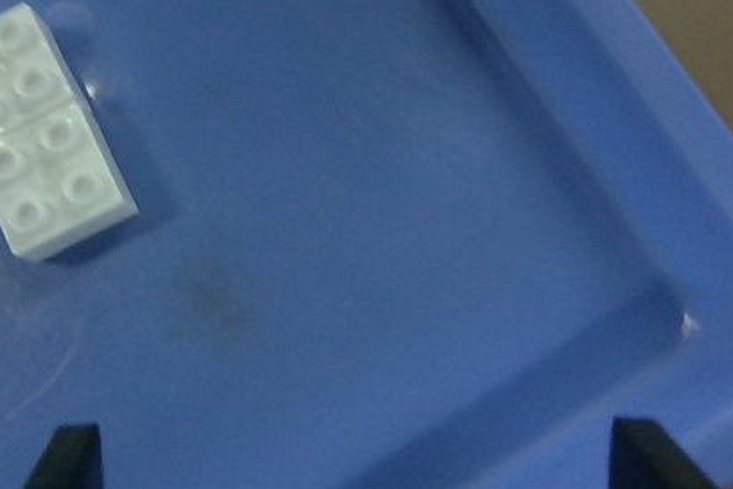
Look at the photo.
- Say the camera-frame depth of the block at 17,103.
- ~0.228 m
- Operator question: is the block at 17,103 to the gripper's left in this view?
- yes
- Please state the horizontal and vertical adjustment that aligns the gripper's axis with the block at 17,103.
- left by 0.086 m, up by 0.060 m
